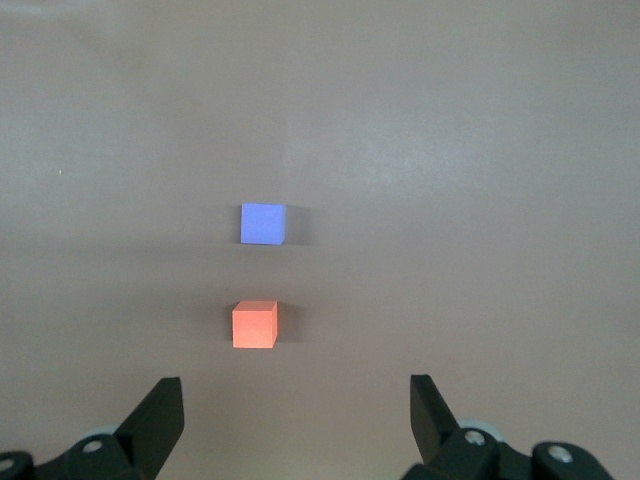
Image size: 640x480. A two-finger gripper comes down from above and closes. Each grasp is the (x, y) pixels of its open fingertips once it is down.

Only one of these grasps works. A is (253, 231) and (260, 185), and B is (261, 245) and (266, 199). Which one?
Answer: B

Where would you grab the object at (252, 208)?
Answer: [[239, 221], [291, 224]]

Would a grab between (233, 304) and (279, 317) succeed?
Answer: Yes

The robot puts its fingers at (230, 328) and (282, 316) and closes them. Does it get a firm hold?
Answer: Yes

